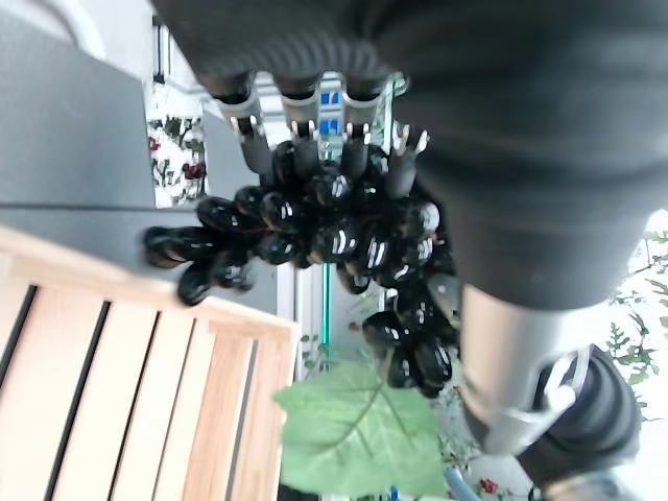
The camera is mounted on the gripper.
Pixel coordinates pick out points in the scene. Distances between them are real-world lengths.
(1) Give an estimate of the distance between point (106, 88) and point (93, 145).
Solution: About 6.5 cm, straight-line.
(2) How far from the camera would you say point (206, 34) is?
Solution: 7.4 cm.
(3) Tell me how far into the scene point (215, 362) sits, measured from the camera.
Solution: About 41.2 cm from the camera.
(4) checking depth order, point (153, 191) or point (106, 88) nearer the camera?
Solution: Looks like point (106, 88).
